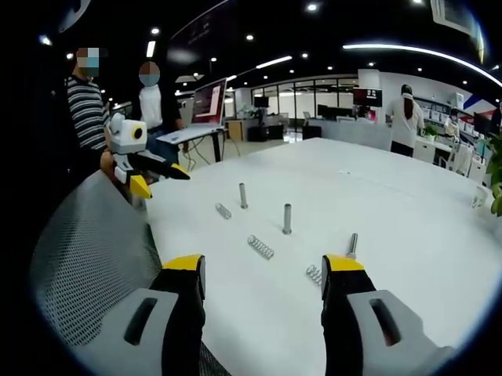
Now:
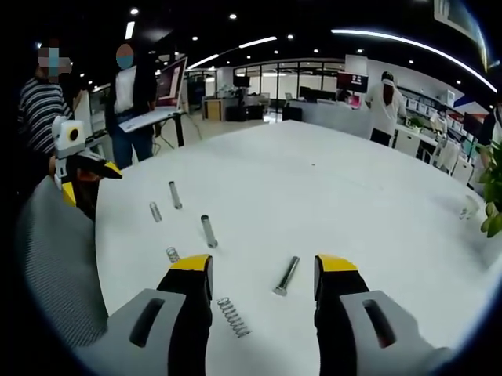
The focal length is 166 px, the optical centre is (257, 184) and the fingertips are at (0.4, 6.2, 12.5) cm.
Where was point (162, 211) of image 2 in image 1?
[231, 209]
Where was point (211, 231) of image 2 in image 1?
[289, 219]
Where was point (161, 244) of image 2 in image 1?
[238, 235]
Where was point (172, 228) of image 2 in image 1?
[244, 223]
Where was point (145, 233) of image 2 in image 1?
[216, 228]
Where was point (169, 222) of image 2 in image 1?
[239, 219]
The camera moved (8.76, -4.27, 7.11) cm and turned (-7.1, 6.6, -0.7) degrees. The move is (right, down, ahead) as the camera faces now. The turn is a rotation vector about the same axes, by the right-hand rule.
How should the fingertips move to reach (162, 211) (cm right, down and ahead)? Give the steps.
Same point in image 1: (231, 209)
Lens distortion: too large to triangulate
Depth ≈ 30.4 cm
Right of the camera ≈ -19.7 cm
Down from the camera ≈ 5.5 cm
From the fingertips = (right, down, depth) − fingertips = (-19.7, 5.5, 30.4) − (0.4, 6.2, 12.5) = (-20.1, -0.7, 17.9) cm
Would the fingertips close on that exact spot? no
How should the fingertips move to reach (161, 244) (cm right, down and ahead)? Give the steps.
Same point in image 1: (238, 235)
Lens distortion: too large to triangulate
Depth ≈ 23.2 cm
Right of the camera ≈ -15.9 cm
Down from the camera ≈ 9.9 cm
From the fingertips = (right, down, depth) − fingertips = (-15.9, 9.9, 23.2) − (0.4, 6.2, 12.5) = (-16.3, 3.7, 10.7) cm
Would the fingertips close on that exact spot? no
